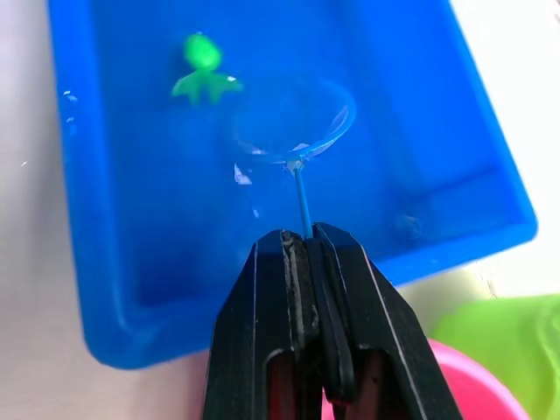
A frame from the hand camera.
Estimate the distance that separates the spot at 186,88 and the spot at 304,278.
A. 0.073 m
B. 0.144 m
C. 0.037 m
B.
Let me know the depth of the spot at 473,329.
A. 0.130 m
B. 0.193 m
B.
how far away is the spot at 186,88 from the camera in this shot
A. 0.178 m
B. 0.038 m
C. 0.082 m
A.
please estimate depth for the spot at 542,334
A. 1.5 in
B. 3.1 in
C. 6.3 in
C.
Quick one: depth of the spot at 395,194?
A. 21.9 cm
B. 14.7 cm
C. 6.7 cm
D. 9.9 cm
A.
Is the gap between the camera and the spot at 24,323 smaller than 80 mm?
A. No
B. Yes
A.
